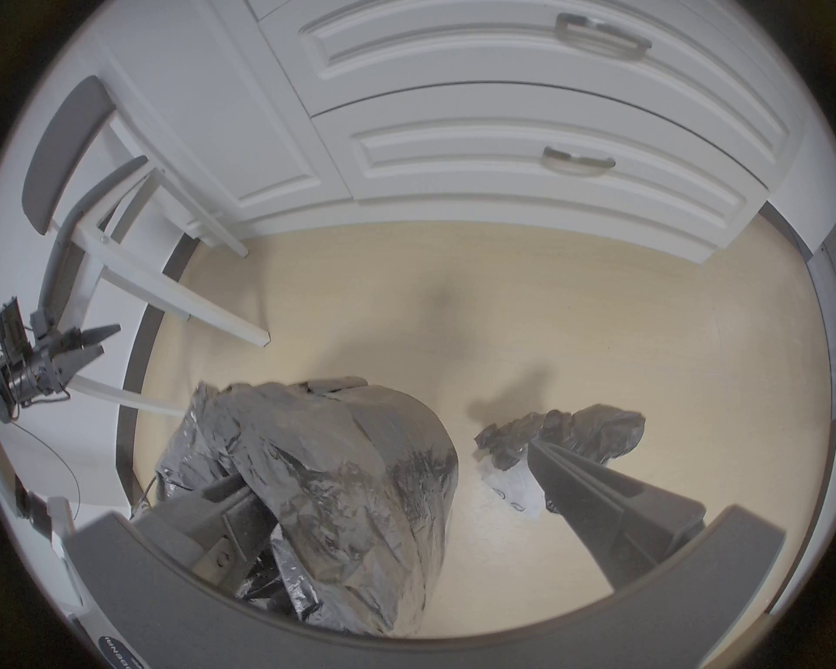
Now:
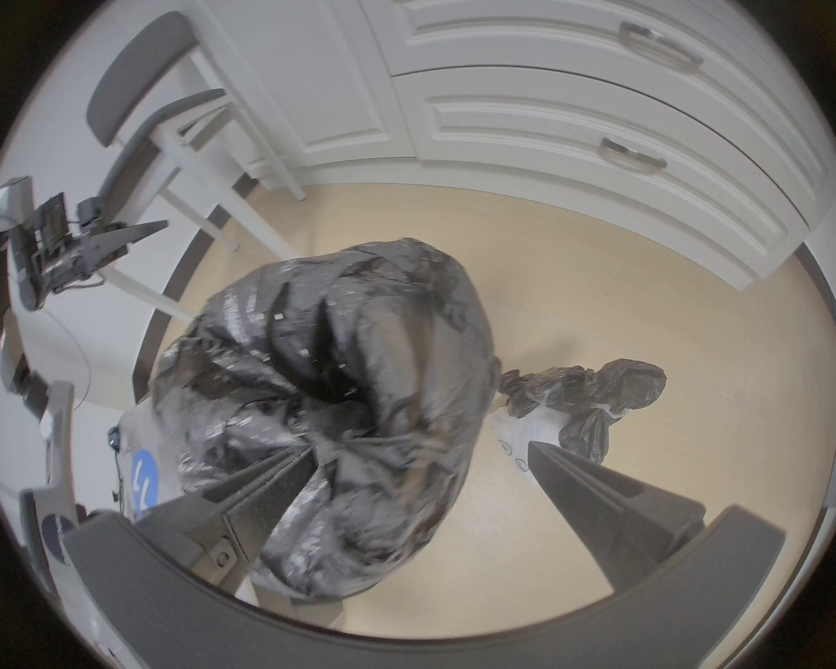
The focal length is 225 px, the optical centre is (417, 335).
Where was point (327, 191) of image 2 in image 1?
[269, 243]
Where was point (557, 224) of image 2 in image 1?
[508, 244]
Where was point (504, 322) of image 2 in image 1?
[472, 364]
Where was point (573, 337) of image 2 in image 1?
[544, 363]
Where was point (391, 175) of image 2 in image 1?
[330, 218]
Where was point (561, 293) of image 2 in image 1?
[525, 320]
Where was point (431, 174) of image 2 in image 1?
[371, 212]
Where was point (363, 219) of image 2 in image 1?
[310, 271]
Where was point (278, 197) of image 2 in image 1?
[222, 253]
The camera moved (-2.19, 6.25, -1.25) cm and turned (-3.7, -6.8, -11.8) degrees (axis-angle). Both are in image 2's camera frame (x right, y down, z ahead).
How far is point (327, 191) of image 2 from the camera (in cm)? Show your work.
Match in image 1: (269, 243)
Lens distortion: too large to triangulate
Estimated depth ~ 60.8 cm
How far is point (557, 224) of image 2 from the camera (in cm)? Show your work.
Match in image 1: (508, 244)
Lens distortion: too large to triangulate
Estimated depth ~ 36.7 cm
